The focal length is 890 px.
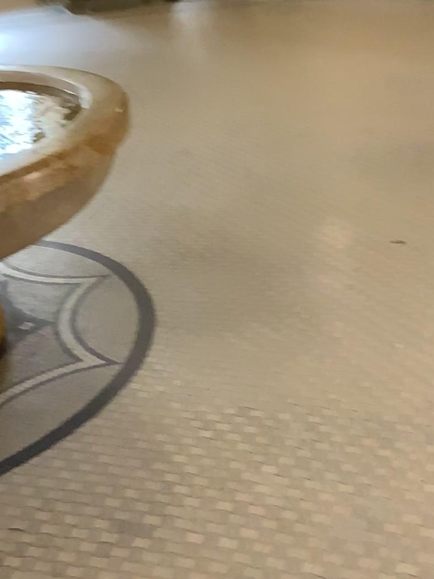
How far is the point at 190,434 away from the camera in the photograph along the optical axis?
2.49 metres

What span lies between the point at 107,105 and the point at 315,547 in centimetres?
143

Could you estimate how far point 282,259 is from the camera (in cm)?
348

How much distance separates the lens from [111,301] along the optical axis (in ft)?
10.7

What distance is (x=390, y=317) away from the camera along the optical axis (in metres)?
2.99

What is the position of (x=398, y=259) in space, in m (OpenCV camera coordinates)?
(0.68, -0.12, 3.39)

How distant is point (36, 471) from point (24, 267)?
129cm

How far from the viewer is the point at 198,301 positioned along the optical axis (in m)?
3.21

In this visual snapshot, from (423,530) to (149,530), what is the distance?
2.07ft

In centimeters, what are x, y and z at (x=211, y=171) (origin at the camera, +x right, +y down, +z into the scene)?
(-3, -60, 449)

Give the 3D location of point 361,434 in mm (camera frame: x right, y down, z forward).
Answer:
(380, 382, 2429)

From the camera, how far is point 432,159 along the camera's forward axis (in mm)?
4427

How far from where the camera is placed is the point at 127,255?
3635 millimetres

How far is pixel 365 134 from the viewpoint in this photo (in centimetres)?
486

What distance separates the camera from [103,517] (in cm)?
220
